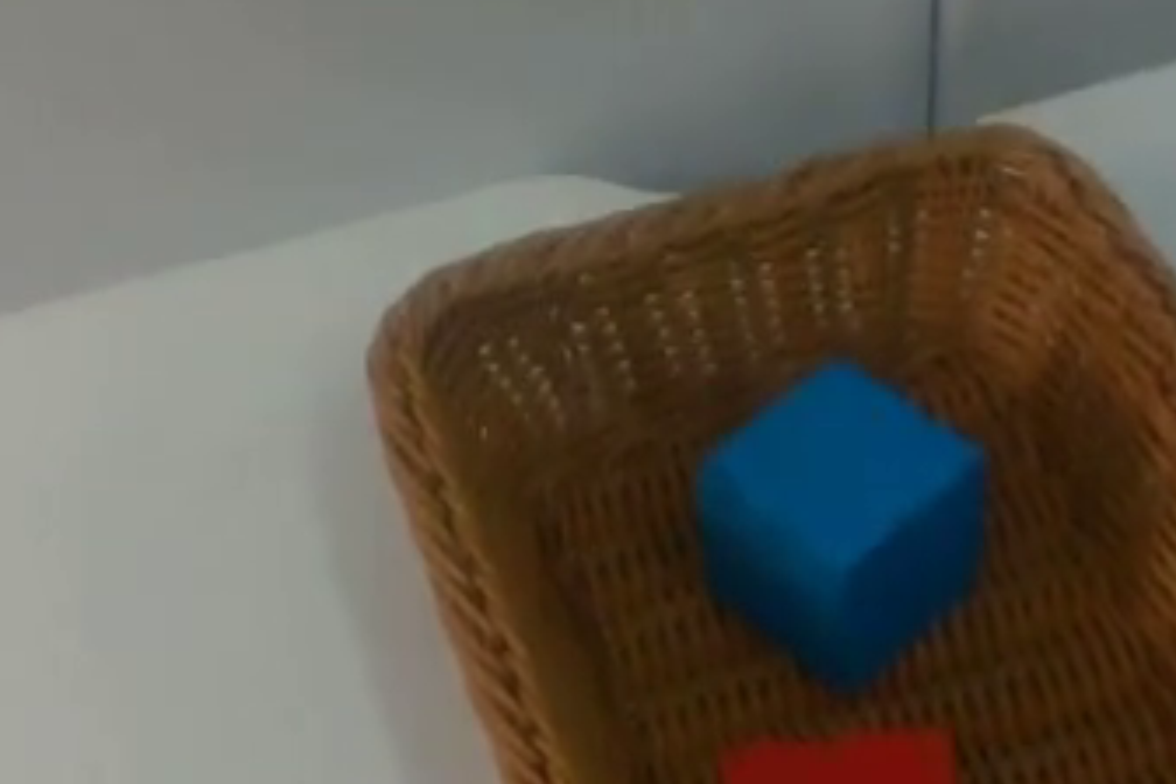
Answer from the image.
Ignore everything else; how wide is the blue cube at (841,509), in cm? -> Looks like 6.7 cm.
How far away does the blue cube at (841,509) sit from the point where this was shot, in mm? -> Roughly 500 mm from the viewpoint.
